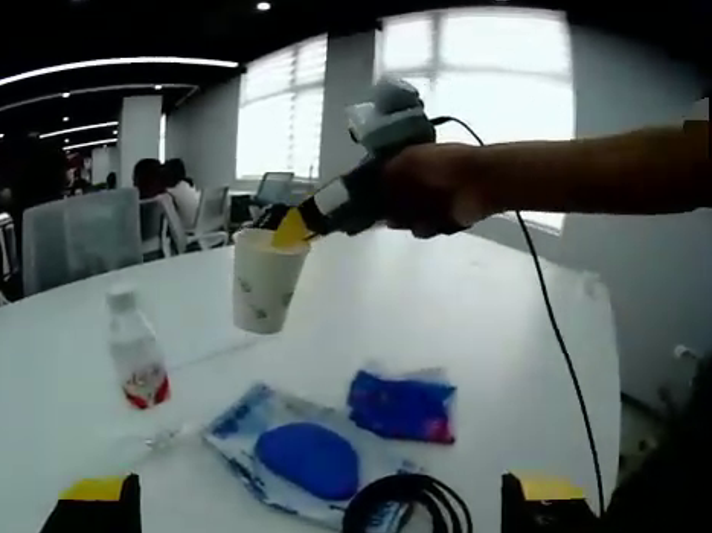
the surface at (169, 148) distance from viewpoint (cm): 614.2
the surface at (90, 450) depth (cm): 22.1
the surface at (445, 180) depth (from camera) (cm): 24.3
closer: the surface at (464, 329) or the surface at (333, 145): surface at (464, 329)
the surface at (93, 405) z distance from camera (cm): 28.6
